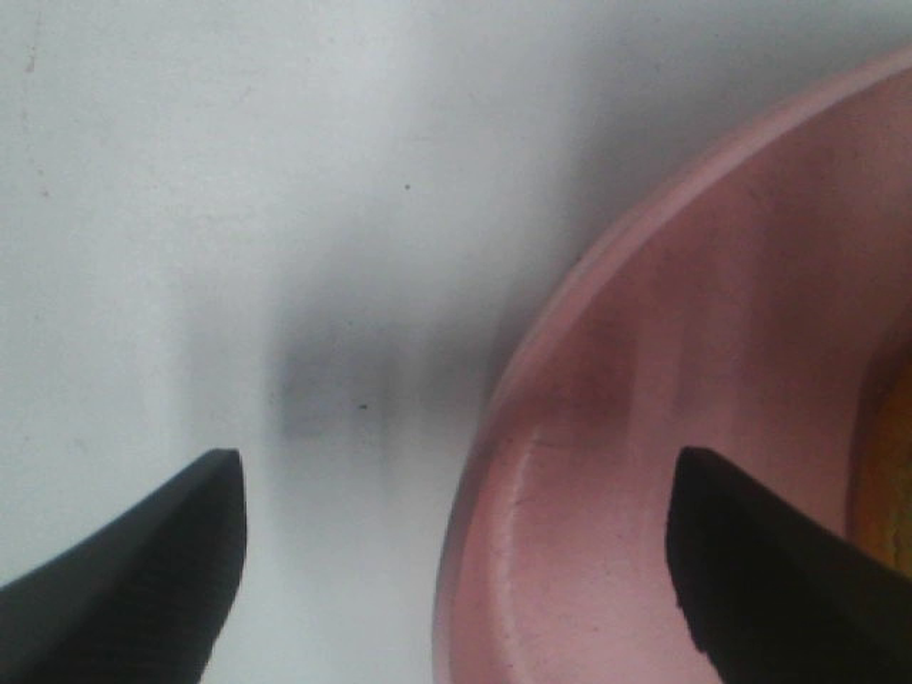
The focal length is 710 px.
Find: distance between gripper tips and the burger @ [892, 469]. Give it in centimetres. 8.3
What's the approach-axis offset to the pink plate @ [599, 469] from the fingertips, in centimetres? 2.0
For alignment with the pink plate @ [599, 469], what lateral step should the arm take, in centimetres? right 2.9
